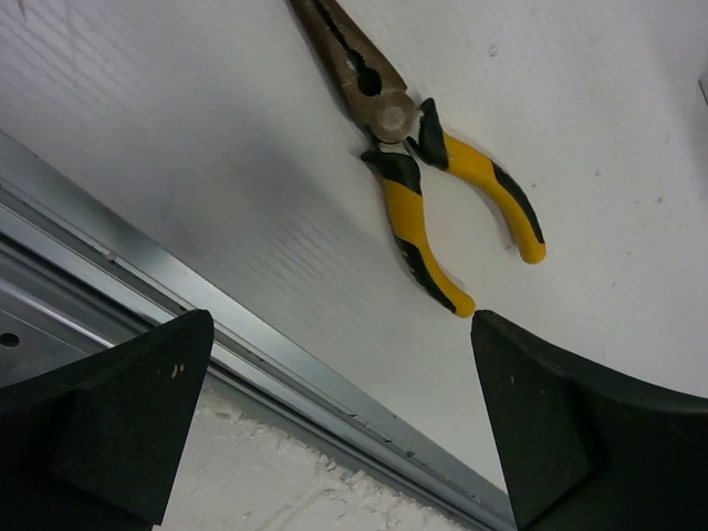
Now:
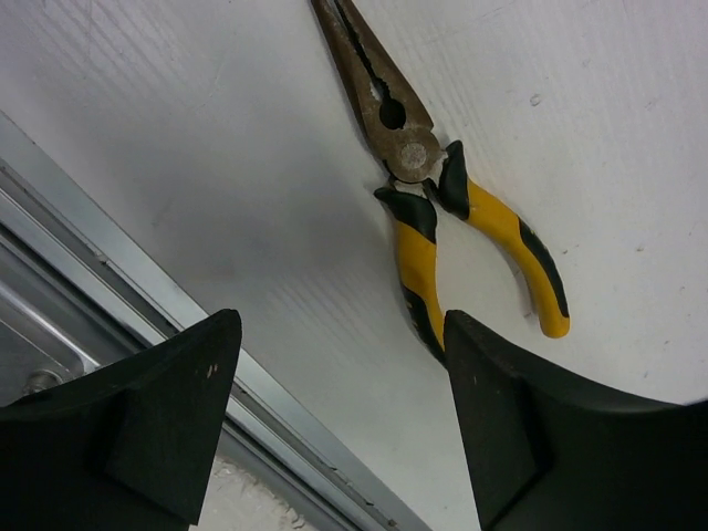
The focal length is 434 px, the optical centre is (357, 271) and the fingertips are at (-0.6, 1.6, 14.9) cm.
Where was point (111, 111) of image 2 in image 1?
[104, 114]
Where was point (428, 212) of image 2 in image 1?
[412, 168]
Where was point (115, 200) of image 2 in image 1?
[119, 200]
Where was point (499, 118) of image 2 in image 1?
[463, 72]
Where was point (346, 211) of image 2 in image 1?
[337, 177]
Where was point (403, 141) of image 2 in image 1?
[382, 105]
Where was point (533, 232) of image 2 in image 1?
[505, 172]
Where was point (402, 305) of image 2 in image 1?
[397, 255]
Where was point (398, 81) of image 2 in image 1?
[371, 50]
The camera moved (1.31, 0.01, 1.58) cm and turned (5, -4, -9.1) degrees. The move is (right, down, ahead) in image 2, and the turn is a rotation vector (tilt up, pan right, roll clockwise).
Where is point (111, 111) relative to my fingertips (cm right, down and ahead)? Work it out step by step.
In image 1: (104, 114)
Lens distortion: small
Corrected for the turn = (104, 114) rotated by (-5, 4, 9.1) degrees = (173, 127)
Shift in x = 173 - 111 = 62 px
Pixels from centre = 173 - 357 = -184 px
Depth = (focal length × move right - pixels from centre × move ahead) / shift = (434 × 1.31 - (-184) × 1.58) / 62 = (568.54 - (-290.72)) / 62 = 859.26 / 62 = 13.9 cm
Right of the camera = (x - centre x) × depth / focal length = (111 - 357) × 13.9 / 434 = -7.9 cm
Down from the camera = (y - centre y) × depth / focal length = (111 - 271) × 13.9 / 434 = -5.1 cm
Offset = (right, down, depth) - fingertips = (-7.9, -5.1, 13.9) - (-0.6, 1.6, 14.9) = (-7.3, -6.7, -1.0) cm
Between the fingers? no
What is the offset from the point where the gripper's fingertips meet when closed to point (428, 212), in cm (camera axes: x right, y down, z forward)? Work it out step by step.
In image 1: (412, 168)
Lens distortion: small
Corrected for the turn = (412, 168) rotated by (-5, 4, 9.1) degrees = (455, 218)
Shift in x = 455 - 428 = 27 px
Pixels from centre = 455 - 357 = 98 px
Depth = (focal length × move right - pixels from centre × move ahead) / shift = (434 × 1.31 - 98 × 1.58) / 27 = (568.54 - 154.84) / 27 = 413.7 / 27 = 15.3 cm
Right of the camera = (x - centre x) × depth / focal length = (428 - 357) × 15.3 / 434 = 2.5 cm
Down from the camera = (y - centre y) × depth / focal length = (212 - 271) × 15.3 / 434 = -2.1 cm
Offset = (right, down, depth) - fingertips = (2.5, -2.1, 15.3) - (-0.6, 1.6, 14.9) = (3.1, -3.7, 0.4) cm
Between the fingers? no
